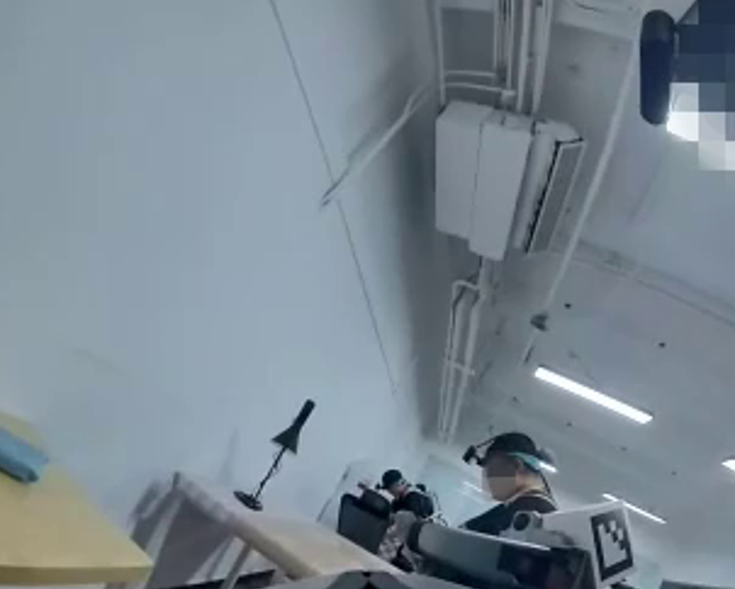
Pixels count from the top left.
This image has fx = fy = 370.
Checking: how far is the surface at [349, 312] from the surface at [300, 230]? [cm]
approx. 78.0 cm

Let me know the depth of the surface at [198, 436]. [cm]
approx. 134.8 cm

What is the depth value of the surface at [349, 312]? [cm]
approx. 226.5 cm

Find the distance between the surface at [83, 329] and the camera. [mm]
approx. 851 mm

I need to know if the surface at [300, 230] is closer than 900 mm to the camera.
no

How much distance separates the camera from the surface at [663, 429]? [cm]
approx. 407.2 cm

